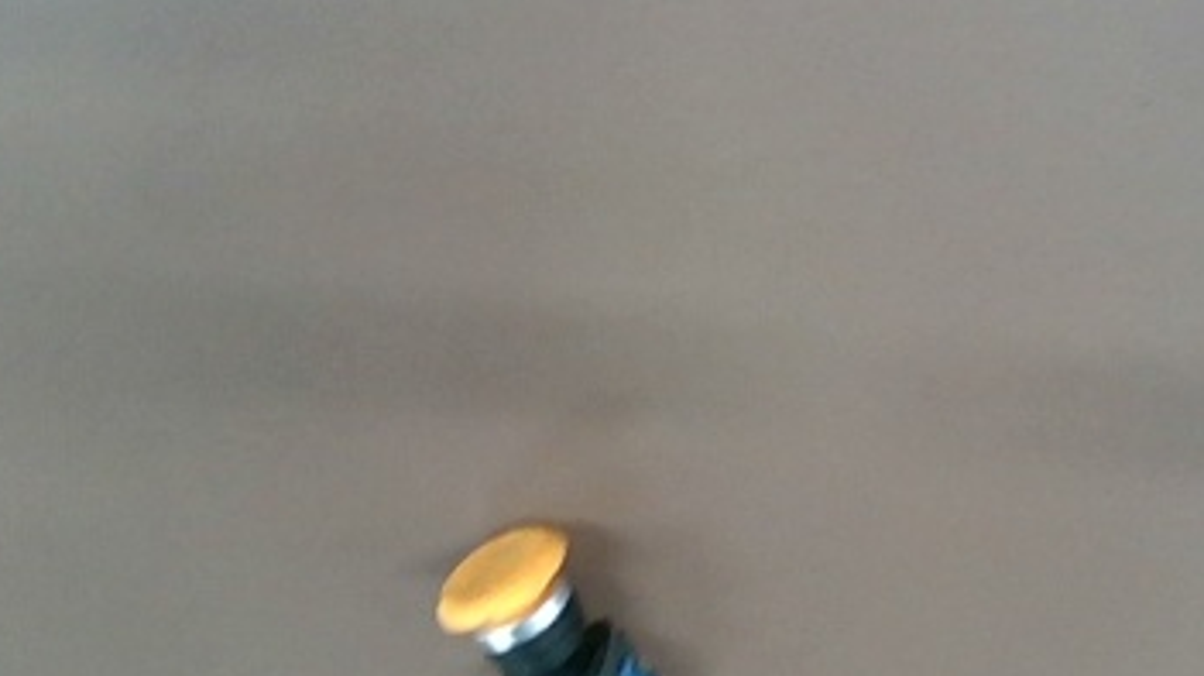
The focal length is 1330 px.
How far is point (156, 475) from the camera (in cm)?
38.8
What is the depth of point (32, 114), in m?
0.358
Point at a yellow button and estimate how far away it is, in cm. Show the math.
Location: (512, 571)
Endpoints: (455, 630), (556, 528)
Size in the image = sqrt((556 - 455)^2 + (630 - 528)^2) = 144 px
True size: about 3.8 cm
Depth = focal length * true size / size in the image = 1330 * 3.8 / 144 = 35.1 cm
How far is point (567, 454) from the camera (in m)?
0.372
